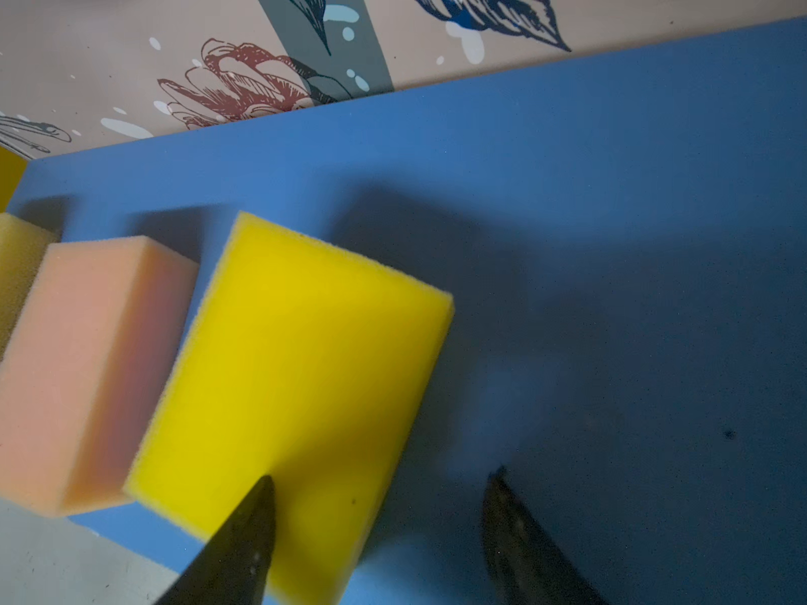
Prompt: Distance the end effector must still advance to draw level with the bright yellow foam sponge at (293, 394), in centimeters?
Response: 1.0 centimeters

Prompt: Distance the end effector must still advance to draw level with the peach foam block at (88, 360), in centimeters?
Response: 4.8 centimeters

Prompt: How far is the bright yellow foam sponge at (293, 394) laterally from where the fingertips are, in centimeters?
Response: left by 2.3 centimeters

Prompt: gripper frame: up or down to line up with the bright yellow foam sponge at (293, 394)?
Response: up

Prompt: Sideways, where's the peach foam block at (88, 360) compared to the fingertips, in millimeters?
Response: left by 113 millimeters

